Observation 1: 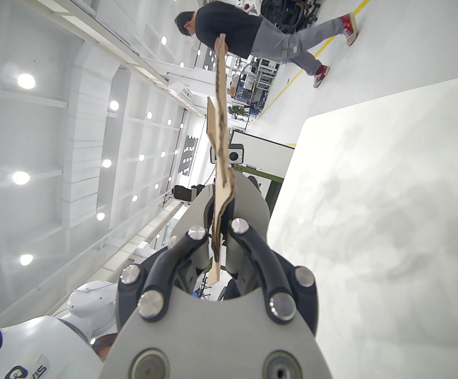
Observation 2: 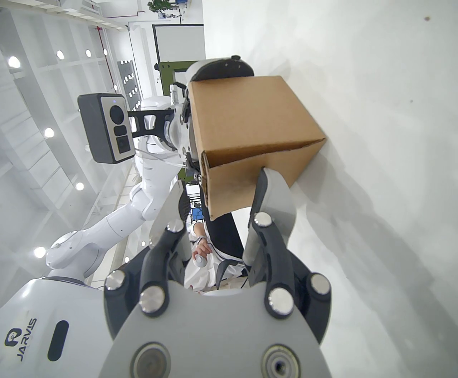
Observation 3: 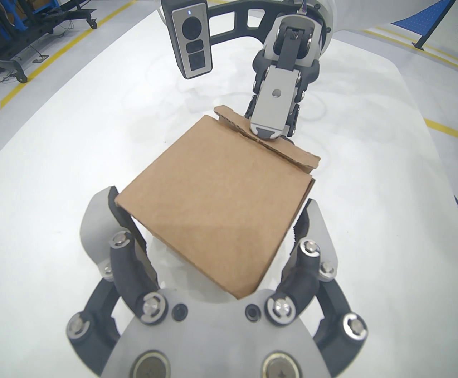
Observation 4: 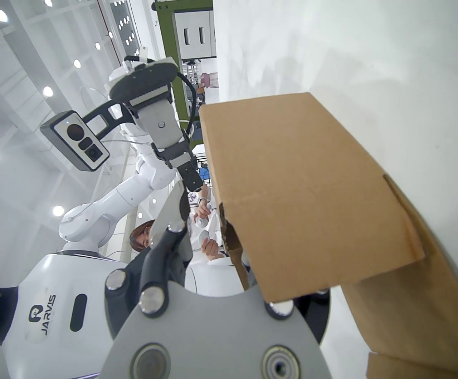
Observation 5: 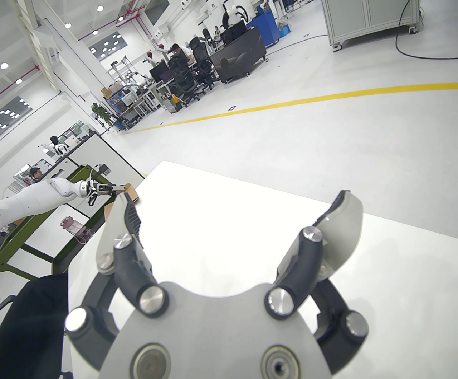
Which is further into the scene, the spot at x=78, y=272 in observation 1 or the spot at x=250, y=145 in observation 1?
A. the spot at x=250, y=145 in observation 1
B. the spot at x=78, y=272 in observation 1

B. the spot at x=78, y=272 in observation 1

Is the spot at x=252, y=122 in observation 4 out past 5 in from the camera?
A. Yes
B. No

B. No

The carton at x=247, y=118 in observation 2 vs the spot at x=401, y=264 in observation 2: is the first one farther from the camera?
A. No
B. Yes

B. Yes

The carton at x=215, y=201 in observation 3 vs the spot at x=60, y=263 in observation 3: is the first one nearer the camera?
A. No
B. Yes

B. Yes

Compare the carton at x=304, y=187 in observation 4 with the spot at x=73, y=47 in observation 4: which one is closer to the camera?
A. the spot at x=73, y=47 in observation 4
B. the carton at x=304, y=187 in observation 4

B. the carton at x=304, y=187 in observation 4

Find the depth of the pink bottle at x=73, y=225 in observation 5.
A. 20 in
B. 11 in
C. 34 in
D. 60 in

C. 34 in

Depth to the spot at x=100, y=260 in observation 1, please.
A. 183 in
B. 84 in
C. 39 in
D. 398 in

A. 183 in

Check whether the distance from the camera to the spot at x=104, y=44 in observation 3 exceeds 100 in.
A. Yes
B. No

B. No

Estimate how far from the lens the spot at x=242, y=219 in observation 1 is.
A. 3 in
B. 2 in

A. 3 in

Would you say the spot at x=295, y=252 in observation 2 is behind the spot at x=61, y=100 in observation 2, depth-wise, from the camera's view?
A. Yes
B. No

B. No

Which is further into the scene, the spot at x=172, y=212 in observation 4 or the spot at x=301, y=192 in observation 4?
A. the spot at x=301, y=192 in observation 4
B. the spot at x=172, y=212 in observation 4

B. the spot at x=172, y=212 in observation 4

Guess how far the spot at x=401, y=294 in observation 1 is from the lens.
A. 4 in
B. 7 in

B. 7 in

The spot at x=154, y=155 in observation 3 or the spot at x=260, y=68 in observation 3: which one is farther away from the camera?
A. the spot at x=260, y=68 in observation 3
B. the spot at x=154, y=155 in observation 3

B. the spot at x=154, y=155 in observation 3

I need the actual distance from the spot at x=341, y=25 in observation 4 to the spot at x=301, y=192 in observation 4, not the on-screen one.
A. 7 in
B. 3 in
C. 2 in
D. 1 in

B. 3 in

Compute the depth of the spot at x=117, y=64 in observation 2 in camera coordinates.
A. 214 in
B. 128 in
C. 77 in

A. 214 in

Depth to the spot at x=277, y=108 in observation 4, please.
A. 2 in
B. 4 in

B. 4 in

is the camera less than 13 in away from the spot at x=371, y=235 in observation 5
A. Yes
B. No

A. Yes

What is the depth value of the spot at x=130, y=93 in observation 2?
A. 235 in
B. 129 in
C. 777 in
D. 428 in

A. 235 in

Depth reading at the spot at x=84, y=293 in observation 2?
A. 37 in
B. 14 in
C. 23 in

B. 14 in

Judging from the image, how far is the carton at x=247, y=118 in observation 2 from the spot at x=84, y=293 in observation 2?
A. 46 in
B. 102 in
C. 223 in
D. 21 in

D. 21 in

